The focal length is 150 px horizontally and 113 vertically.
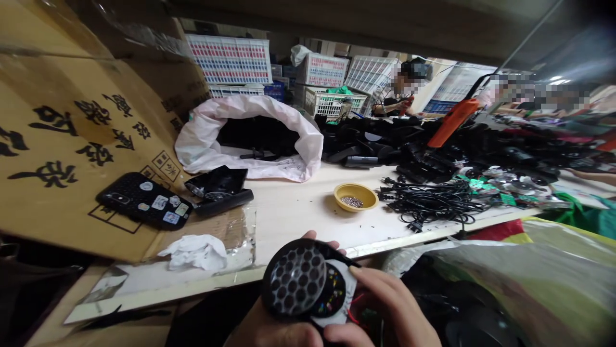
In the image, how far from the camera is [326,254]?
147mm

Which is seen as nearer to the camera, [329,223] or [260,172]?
[329,223]

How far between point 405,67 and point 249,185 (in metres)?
1.55

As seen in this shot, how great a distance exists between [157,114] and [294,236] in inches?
18.15

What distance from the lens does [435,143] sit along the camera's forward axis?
0.45m

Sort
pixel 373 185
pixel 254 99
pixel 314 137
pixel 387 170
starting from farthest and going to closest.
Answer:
pixel 387 170 > pixel 373 185 > pixel 314 137 > pixel 254 99

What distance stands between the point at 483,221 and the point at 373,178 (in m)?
0.30

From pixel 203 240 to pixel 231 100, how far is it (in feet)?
1.26

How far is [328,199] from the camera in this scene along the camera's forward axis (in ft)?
1.36

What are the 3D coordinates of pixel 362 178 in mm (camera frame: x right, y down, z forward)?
(190, 32, 516)

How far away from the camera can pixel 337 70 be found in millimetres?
2044

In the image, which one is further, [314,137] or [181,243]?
[314,137]

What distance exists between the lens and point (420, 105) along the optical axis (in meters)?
2.18

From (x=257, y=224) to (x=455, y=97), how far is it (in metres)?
2.94

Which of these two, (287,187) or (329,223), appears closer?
(329,223)

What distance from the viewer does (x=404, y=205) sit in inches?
15.70

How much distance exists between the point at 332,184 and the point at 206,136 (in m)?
0.38

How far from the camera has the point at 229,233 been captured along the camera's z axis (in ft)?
1.00

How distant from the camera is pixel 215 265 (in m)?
0.26

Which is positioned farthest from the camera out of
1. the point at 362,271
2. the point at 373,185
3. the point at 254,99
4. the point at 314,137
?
the point at 373,185

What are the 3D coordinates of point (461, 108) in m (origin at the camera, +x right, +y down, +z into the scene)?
(0.355, -0.191, 0.349)

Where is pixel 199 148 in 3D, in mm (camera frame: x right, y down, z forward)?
(-274, -77, 387)

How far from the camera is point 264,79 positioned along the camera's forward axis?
155.0 centimetres
